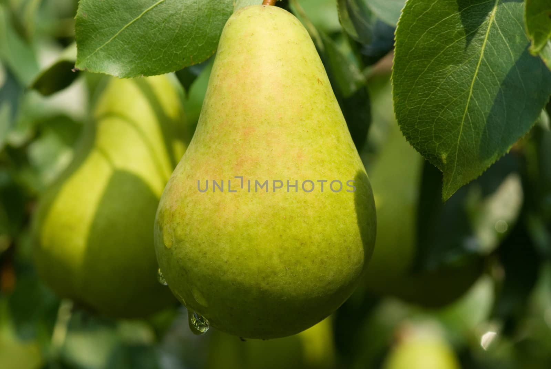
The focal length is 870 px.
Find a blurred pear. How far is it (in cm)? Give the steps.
Position in the image: (113, 201)
Endpoints: (86, 307), (144, 79)
Span in pixels = √((144 − 86)² + (307 − 79)²) = 235 px
Real span ≈ 9.5 cm
Distance from the camera = focal length × real span ÷ span in pixels = 870 × 9.5 ÷ 235 = 35.2 cm
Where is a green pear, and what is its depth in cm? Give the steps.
Position in the image: (276, 220)
Endpoints: (259, 336), (273, 8)
Span in pixels = √((273 − 259)² + (336 − 8)²) = 328 px
Real span ≈ 10.1 cm
Distance from the camera = focal length × real span ÷ span in pixels = 870 × 10.1 ÷ 328 = 26.8 cm
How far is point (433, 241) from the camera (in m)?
0.41
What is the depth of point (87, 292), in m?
0.34
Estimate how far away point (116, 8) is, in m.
0.29
